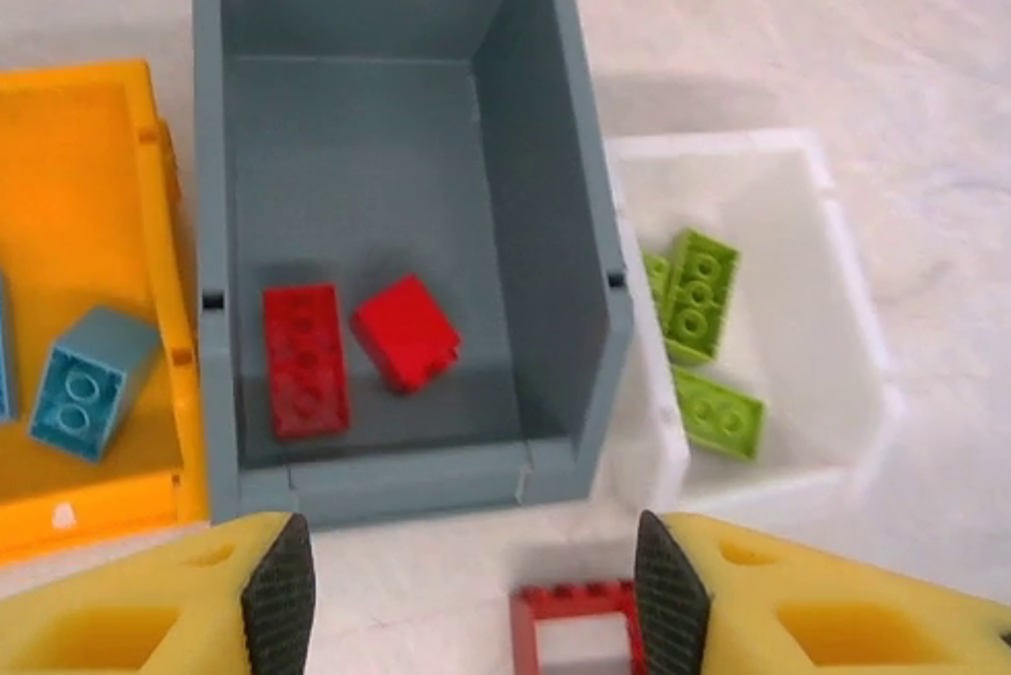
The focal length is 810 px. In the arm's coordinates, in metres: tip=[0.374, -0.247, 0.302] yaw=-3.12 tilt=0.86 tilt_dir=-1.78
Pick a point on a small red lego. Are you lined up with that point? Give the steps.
Small red lego: at (405, 331)
Going straight down, the gripper lands at: (301, 563)
Error right in the picture ≈ 0.036 m
Error up in the picture ≈ 0.095 m
Picture right, in the arm's axes = (cos(yaw), sin(yaw)) = (cos(-3.12), sin(-3.12)) = (-1.000, -0.022)
Picture up, in the arm's axes = (-sin(yaw), cos(yaw)) = (0.022, -1.000)
Move = error right × picture right + error up × picture up = 0.036 × (-1.000, -0.022) + 0.095 × (0.022, -1.000) = (-0.034, -0.096) m
Goal = tip + move = (0.374, -0.247) + (-0.034, -0.096) = (0.340, -0.343) m
Distance to move = √((-0.034)² + (-0.096)²) = 0.102 m
Lined up (within 0.02 m)? 0.102 ≥ 0.02, so no
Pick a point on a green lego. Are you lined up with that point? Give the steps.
Green lego: at (721, 418)
Going straight down, the gripper lands at: (301, 563)
Error right in the picture ≈ 0.198 m
Error up in the picture ≈ 0.067 m
Picture right, in the arm's axes = (cos(yaw), sin(yaw)) = (cos(-3.12), sin(-3.12)) = (-1.000, -0.022)
Picture up, in the arm's axes = (-sin(yaw), cos(yaw)) = (0.022, -1.000)
Move = error right × picture right + error up × picture up = 0.198 × (-1.000, -0.022) + 0.067 × (0.022, -1.000) = (-0.197, -0.071) m
Goal = tip + move = (0.374, -0.247) + (-0.197, -0.071) = (0.177, -0.318) m
Distance to move = √((-0.197)² + (-0.071)²) = 0.209 m
Lined up (within 0.02 m)? 0.209 ≥ 0.02, so no
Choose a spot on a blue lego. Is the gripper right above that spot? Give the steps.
Blue lego: at (98, 366)
Going straight down, the gripper lands at: (301, 563)
Error right in the picture ≈ -0.087 m
Error up in the picture ≈ 0.074 m
Picture right, in the arm's axes = (cos(yaw), sin(yaw)) = (cos(-3.12), sin(-3.12)) = (-1.000, -0.022)
Picture up, in the arm's axes = (-sin(yaw), cos(yaw)) = (0.022, -1.000)
Move = error right × picture right + error up × picture up = -0.087 × (-1.000, -0.022) + 0.074 × (0.022, -1.000) = (0.089, -0.072) m
Goal = tip + move = (0.374, -0.247) + (0.089, -0.072) = (0.463, -0.319) m
Distance to move = √(0.089² + (-0.072)²) = 0.114 m
Lined up (within 0.02 m)? 0.114 ≥ 0.02, so no
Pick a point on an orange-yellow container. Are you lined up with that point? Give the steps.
Orange-yellow container: at (29, 174)
Going straight down, the gripper lands at: (301, 563)
Error right in the picture ≈ -0.132 m
Error up in the picture ≈ 0.162 m
Picture right, in the arm's axes = (cos(yaw), sin(yaw)) = (cos(-3.12), sin(-3.12)) = (-1.000, -0.022)
Picture up, in the arm's axes = (-sin(yaw), cos(yaw)) = (0.022, -1.000)
Move = error right × picture right + error up × picture up = -0.132 × (-1.000, -0.022) + 0.162 × (0.022, -1.000) = (0.136, -0.159) m
Goal = tip + move = (0.374, -0.247) + (0.136, -0.159) = (0.510, -0.406) m
Distance to move = √(0.136² + (-0.159)²) = 0.209 m
Lined up (within 0.02 m)? 0.209 ≥ 0.02, so no
